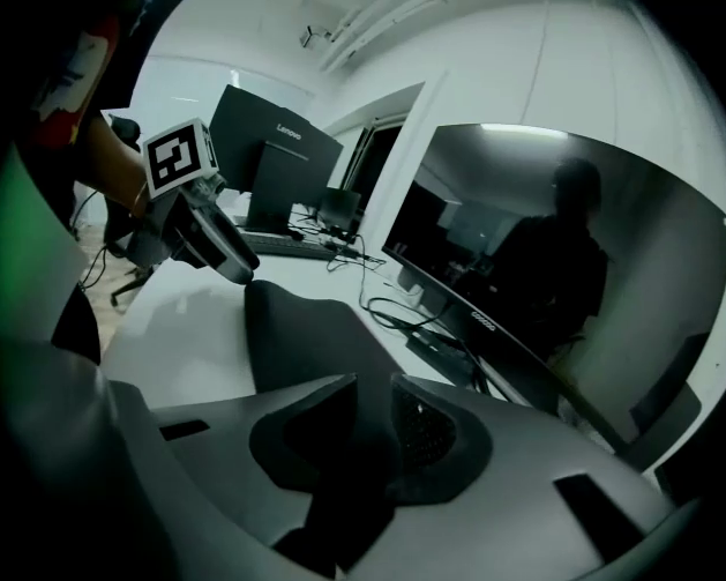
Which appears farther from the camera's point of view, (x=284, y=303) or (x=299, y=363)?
(x=284, y=303)

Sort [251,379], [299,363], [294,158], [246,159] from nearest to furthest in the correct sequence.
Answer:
1. [251,379]
2. [299,363]
3. [246,159]
4. [294,158]

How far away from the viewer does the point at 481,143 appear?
0.236 metres

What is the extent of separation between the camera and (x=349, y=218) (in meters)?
0.817

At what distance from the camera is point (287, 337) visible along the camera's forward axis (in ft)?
0.717

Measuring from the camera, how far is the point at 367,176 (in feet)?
4.623

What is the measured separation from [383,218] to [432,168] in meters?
0.460

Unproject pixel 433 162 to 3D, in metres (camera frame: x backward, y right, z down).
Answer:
(-0.331, 0.158, -0.296)

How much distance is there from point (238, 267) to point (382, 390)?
8.83 inches

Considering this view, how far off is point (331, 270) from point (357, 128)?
1854mm

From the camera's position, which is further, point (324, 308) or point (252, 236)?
point (252, 236)

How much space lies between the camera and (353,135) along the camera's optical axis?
4.786 feet

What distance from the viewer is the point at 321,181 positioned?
0.723 meters

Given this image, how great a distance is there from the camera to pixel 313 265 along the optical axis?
47.4 centimetres

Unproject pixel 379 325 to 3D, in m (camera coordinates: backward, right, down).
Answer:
(-0.334, 0.031, 0.067)

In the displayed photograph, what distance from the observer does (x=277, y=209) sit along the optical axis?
58.5 cm

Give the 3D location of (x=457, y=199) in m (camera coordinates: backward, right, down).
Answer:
(-0.286, 0.179, -0.176)

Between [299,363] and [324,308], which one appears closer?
[299,363]

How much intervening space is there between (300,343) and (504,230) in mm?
344

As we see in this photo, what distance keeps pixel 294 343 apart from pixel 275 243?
0.345 meters

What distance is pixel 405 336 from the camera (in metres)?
0.330

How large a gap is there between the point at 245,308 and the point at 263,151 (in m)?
0.521

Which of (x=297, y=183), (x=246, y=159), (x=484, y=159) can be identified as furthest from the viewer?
(x=297, y=183)
